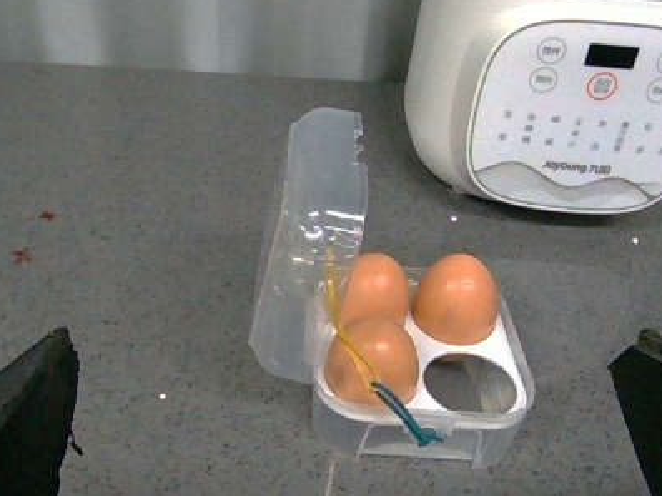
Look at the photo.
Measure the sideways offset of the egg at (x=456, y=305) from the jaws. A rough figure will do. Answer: Right: 7cm.
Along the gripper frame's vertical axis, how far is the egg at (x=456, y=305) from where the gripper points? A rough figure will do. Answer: Down: 13cm.
